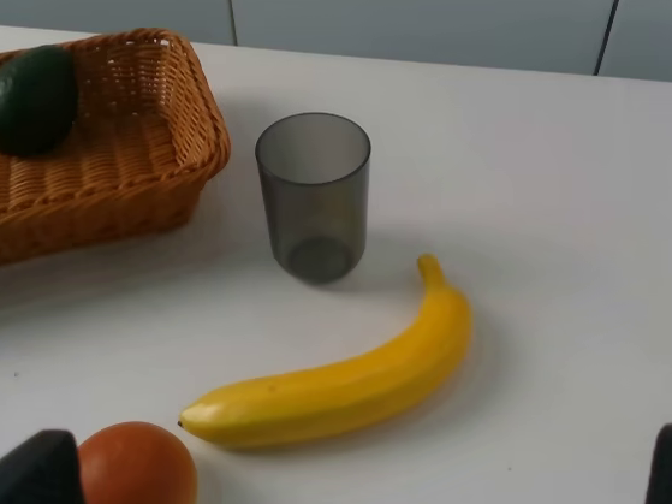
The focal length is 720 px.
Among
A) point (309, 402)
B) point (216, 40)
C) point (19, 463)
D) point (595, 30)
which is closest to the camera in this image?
point (19, 463)

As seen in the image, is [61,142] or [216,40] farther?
[216,40]

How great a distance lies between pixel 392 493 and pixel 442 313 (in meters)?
0.108

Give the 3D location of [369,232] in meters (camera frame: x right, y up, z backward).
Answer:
(0.024, 0.014, -0.523)

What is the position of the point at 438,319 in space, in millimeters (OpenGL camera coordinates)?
(61, -40, -430)

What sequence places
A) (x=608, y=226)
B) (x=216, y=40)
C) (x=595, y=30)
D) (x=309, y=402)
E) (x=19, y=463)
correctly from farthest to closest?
(x=216, y=40)
(x=595, y=30)
(x=608, y=226)
(x=309, y=402)
(x=19, y=463)

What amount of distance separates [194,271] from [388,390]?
0.174 meters

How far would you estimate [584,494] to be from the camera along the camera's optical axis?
387 millimetres

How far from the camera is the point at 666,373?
1.438 ft

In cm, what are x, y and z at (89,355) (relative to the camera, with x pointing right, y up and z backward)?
(-15.3, -6.4, -45.3)

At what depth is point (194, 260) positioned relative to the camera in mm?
507

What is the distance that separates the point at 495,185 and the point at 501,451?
0.732 feet

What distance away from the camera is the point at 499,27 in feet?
2.595

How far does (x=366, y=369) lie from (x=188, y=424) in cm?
10.2

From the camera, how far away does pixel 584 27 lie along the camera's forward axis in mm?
772

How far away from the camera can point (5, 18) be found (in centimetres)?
91.4

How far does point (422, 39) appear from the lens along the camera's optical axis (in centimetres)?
82.0

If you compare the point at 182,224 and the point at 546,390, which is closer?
the point at 546,390

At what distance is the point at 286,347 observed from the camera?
0.455 m

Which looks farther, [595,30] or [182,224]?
[595,30]

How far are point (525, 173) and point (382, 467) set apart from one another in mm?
272

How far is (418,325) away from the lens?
429 mm

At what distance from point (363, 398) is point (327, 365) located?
0.102 ft
